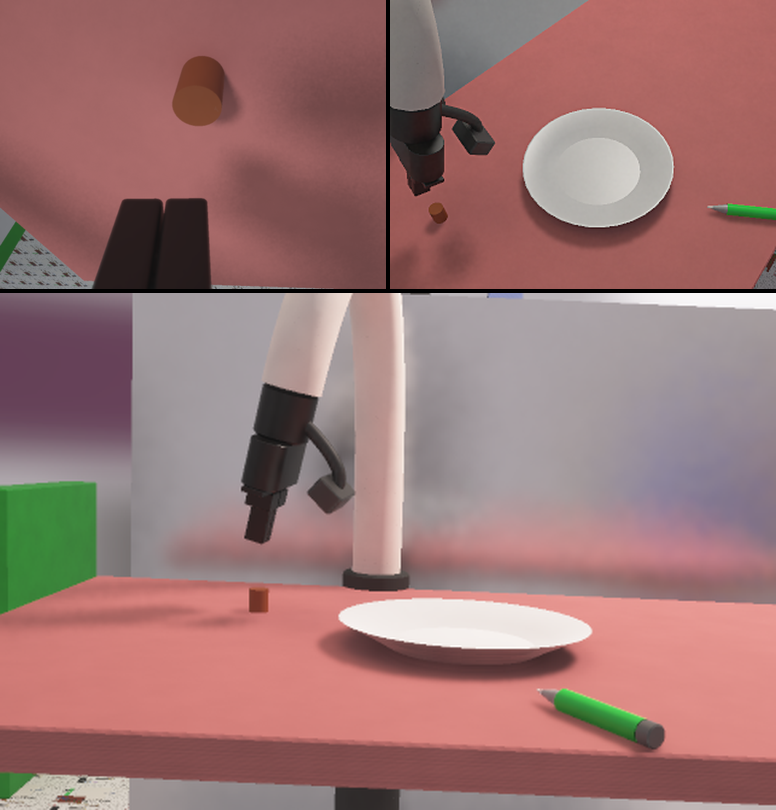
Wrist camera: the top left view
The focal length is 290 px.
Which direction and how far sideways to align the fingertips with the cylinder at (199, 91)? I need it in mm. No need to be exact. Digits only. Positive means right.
10
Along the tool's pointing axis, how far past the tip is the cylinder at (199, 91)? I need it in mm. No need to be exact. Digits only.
48
